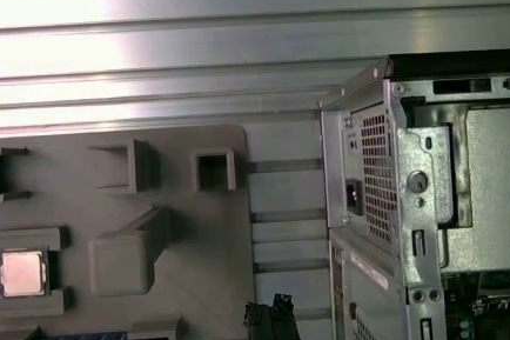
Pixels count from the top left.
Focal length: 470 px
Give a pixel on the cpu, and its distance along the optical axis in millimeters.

(24, 272), 348 mm

